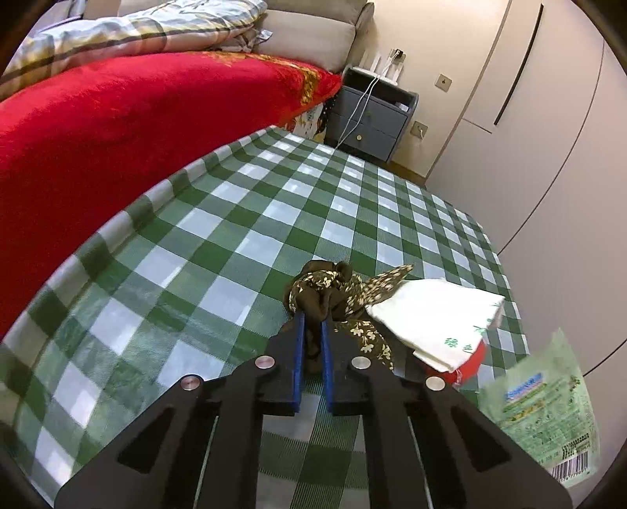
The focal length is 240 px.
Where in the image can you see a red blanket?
(118, 129)

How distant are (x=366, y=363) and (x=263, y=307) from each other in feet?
0.323

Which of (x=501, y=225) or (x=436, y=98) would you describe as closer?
(x=501, y=225)

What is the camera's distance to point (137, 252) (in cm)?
15.1

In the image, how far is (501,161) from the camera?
0.621 metres

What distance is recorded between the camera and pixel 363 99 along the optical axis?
85.1cm

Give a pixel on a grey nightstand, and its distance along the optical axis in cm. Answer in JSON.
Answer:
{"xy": [372, 118], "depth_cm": 89.7}

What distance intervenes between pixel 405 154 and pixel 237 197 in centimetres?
134.0

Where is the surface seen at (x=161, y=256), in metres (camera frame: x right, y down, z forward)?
(-0.116, 0.001, 0.157)

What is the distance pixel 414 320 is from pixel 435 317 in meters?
0.017

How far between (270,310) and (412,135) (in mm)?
1412

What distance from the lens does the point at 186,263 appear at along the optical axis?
162 millimetres

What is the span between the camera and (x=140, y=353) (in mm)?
107

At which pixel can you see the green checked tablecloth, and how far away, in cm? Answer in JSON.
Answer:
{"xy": [220, 243], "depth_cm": 18.6}

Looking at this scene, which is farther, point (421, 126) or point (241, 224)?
point (421, 126)

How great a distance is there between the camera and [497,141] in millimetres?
656

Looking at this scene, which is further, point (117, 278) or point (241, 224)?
point (241, 224)

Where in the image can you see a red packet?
(470,362)

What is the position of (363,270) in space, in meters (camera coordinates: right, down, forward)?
(0.045, 0.014, 0.216)

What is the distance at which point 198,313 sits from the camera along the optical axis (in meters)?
0.140

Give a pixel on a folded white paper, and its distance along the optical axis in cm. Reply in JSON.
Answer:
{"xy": [435, 317], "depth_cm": 15.1}

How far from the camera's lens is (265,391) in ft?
0.225

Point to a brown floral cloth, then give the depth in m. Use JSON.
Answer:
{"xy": [325, 286], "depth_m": 0.133}
